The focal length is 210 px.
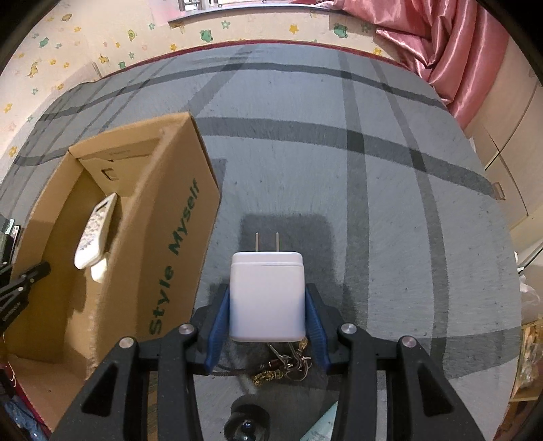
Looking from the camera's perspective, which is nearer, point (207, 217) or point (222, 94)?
point (207, 217)

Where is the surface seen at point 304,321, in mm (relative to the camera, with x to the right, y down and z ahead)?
(19, 45, 102)

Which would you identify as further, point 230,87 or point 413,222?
point 230,87

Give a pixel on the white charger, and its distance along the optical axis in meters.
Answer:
[267,297], 0.105 meters

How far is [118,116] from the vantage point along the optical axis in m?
0.39

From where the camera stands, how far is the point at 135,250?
10.2 centimetres

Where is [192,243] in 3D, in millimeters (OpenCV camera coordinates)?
(-66, 7, 177)

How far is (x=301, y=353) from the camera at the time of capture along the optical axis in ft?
0.54

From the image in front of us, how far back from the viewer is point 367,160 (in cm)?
26.2

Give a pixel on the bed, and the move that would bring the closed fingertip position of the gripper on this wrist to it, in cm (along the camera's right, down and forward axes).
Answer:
(373, 204), offset (12.8, -7.5, 10.0)

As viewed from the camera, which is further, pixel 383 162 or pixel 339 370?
pixel 383 162

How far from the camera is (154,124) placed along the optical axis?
0.476 feet

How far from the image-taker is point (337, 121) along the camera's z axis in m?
0.30

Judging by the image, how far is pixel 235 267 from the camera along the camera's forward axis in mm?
113

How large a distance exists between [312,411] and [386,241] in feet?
0.63

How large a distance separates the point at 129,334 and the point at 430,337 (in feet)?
0.88

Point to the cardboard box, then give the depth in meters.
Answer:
(176, 231), 0.147 meters

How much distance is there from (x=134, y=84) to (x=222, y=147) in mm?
595

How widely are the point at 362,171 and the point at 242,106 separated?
247 millimetres

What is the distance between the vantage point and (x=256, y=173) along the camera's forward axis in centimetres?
25.5
